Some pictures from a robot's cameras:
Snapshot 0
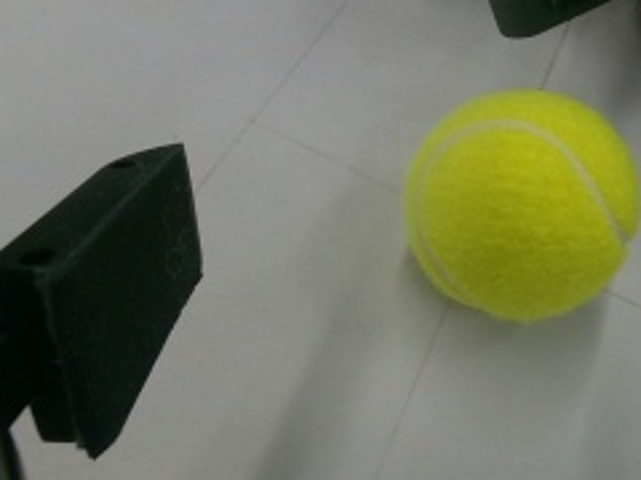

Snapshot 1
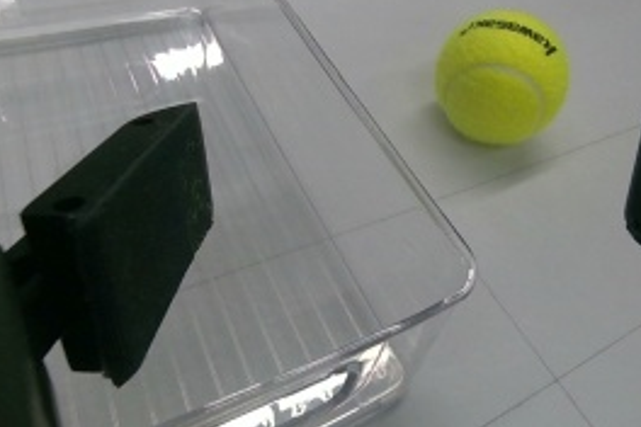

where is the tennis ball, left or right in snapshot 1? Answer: right
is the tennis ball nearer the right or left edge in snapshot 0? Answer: right
